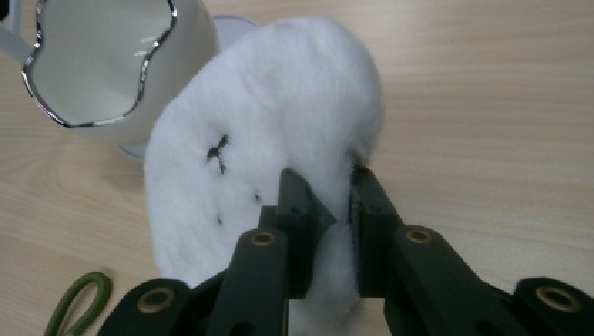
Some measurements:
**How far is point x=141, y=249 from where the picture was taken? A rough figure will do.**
23 centimetres, roughly.

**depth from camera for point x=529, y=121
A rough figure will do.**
I'd say 18 centimetres.

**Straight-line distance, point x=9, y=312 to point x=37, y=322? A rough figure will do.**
Roughly 3 centimetres.

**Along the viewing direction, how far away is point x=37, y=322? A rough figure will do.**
About 23 centimetres from the camera.

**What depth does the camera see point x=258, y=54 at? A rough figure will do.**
That's 10 centimetres.

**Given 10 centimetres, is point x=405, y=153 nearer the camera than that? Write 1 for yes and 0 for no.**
0

